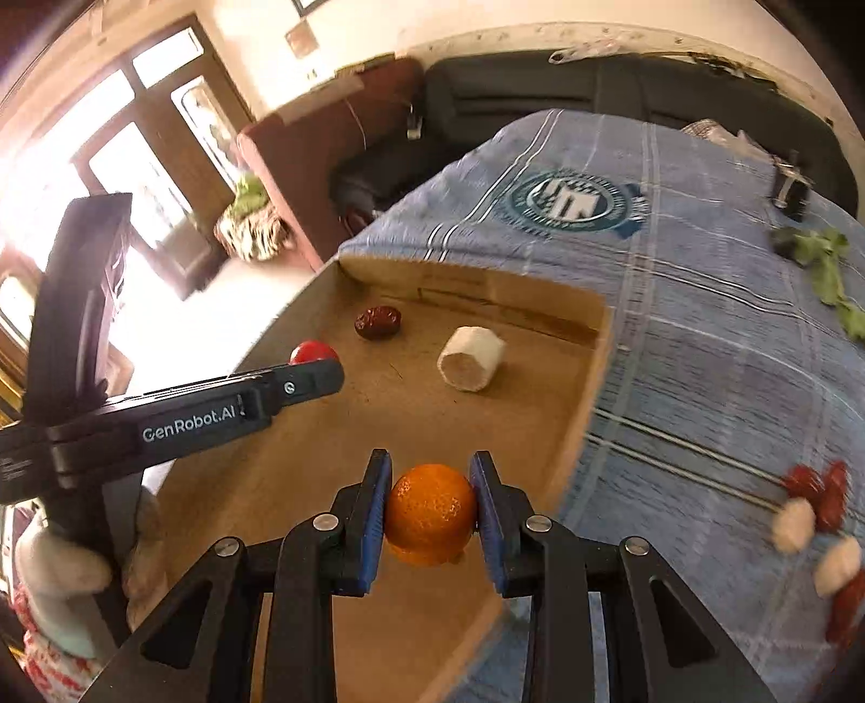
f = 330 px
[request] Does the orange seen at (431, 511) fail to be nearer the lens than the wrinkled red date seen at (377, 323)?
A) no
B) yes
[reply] A
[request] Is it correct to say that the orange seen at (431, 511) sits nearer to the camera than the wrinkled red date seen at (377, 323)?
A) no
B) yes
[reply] B
